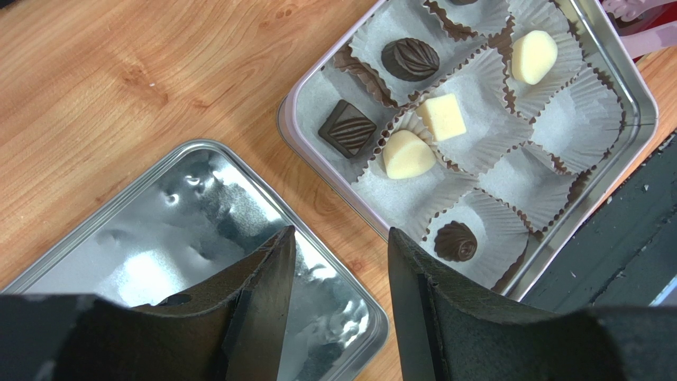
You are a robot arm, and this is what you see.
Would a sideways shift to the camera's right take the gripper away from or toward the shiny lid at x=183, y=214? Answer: Away from
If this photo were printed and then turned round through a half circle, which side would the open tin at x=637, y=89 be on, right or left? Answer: Left
